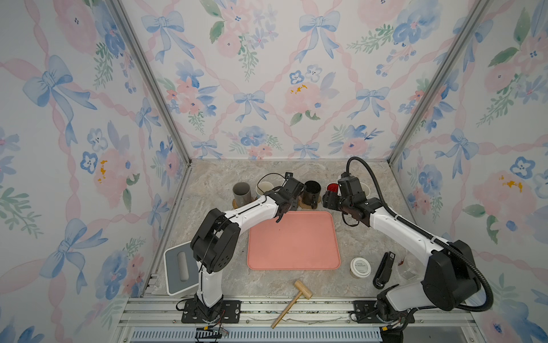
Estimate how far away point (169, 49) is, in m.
0.821
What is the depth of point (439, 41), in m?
0.797
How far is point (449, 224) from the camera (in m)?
0.839
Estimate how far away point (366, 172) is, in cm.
118.2
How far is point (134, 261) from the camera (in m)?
0.799
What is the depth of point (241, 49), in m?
0.832
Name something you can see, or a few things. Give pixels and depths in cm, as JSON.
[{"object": "black stapler", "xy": [382, 276], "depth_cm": 79.5}, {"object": "wooden mallet", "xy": [305, 293], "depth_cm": 78.0}, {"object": "white round lidded jar", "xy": [360, 267], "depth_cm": 79.2}]
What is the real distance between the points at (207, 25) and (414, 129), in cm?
101.9
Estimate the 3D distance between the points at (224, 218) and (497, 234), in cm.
82.7
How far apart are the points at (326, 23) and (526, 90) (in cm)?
62.9
